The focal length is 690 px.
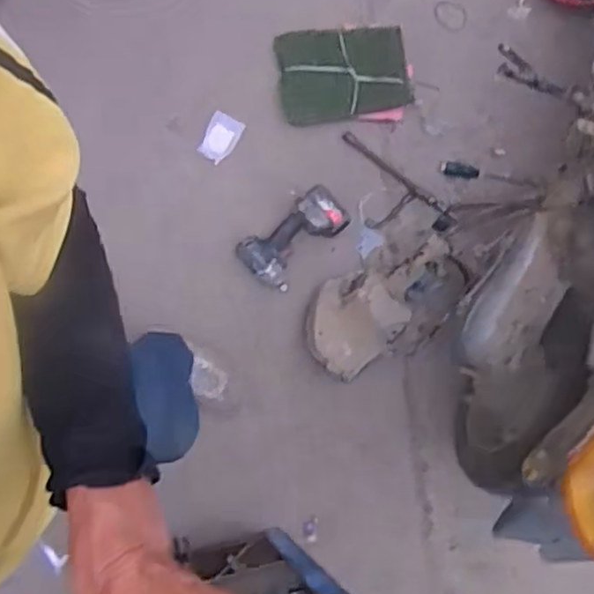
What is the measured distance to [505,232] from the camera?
4.615 ft

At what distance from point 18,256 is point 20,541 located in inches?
10.71

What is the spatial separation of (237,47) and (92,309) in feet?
4.25

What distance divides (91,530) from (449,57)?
155.6 centimetres

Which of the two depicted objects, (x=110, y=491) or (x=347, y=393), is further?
(x=347, y=393)

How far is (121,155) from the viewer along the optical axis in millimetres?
1502

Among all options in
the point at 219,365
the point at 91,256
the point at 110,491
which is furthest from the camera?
the point at 219,365

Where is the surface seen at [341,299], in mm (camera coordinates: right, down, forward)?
(86, 3, 1455)

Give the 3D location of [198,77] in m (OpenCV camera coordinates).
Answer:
(-0.229, -0.510, 1.569)

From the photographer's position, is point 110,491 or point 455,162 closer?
point 110,491

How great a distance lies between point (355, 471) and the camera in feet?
4.95

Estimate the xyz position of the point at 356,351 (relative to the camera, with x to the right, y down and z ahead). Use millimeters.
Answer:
(114, 108, 1439)

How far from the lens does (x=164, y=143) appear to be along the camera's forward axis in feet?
5.02

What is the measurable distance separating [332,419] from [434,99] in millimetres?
788

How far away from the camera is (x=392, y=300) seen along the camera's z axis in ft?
4.74

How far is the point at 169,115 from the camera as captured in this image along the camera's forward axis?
1541 mm

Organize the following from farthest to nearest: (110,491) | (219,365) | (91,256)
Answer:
(219,365) → (91,256) → (110,491)

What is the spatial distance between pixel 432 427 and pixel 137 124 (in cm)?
91.4

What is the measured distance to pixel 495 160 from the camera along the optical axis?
1.65 metres

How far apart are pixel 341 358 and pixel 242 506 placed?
0.38 m

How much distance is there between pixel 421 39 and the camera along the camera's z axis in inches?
66.23

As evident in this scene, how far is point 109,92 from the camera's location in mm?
1518

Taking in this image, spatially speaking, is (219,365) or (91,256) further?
(219,365)
